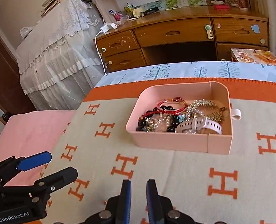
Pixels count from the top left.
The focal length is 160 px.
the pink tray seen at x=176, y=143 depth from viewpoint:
24.2 cm
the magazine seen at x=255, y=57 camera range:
54.3 cm
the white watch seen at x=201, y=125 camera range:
20.5 cm
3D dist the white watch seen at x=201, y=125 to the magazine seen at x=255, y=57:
63.3 cm
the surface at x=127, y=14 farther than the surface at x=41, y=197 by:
112.4 cm
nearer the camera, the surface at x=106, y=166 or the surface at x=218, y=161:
the surface at x=218, y=161
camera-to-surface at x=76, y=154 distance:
34.2 cm
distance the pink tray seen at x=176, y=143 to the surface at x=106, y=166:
14.1 cm
